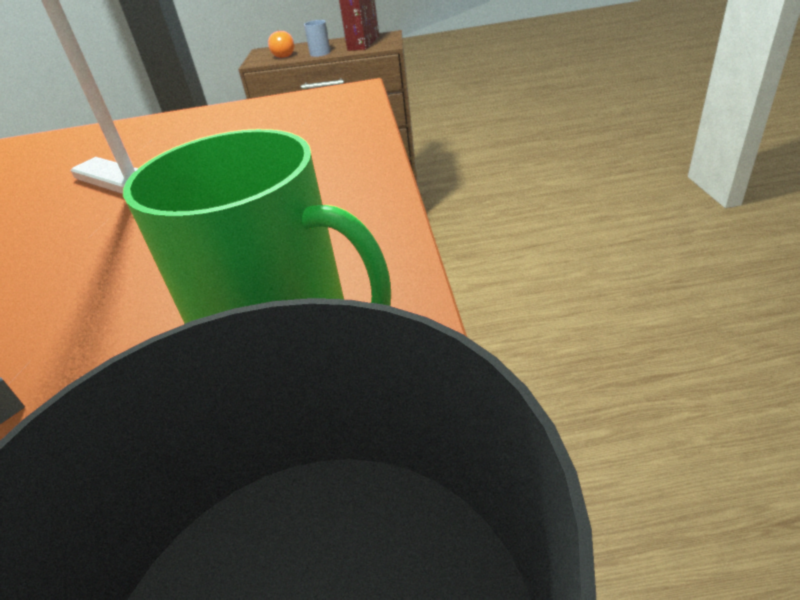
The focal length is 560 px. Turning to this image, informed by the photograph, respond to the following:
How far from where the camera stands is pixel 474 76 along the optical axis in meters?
3.363

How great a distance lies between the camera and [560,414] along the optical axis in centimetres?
137.3

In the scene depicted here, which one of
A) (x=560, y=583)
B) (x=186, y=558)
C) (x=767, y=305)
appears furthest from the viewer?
(x=767, y=305)

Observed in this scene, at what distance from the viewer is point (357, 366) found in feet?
0.715

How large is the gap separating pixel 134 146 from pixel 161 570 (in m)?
0.508

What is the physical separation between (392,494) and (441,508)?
2.2cm

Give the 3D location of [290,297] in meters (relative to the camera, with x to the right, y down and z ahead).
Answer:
(-0.052, -0.001, 0.264)

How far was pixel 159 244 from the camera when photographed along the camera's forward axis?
0.242 meters

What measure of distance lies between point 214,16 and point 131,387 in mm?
3561

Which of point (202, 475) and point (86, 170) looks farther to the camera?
point (86, 170)

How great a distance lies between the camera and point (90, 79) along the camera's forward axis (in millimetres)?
459

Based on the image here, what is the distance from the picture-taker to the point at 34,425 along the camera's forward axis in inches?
6.85

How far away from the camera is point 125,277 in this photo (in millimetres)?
406

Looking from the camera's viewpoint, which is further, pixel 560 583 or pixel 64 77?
pixel 64 77

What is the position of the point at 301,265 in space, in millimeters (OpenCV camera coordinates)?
(-46, -16, 261)

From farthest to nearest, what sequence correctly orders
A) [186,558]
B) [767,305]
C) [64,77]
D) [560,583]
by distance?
[64,77] > [767,305] > [186,558] > [560,583]

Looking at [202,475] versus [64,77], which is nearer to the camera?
[202,475]

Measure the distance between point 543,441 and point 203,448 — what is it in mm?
144

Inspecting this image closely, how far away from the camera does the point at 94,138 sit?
641 mm

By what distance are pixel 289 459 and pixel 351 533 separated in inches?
1.80

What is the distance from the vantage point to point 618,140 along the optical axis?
97.88 inches

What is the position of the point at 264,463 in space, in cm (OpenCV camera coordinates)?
(-6.1, 7.3, 25.0)

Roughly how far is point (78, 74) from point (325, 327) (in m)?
0.390
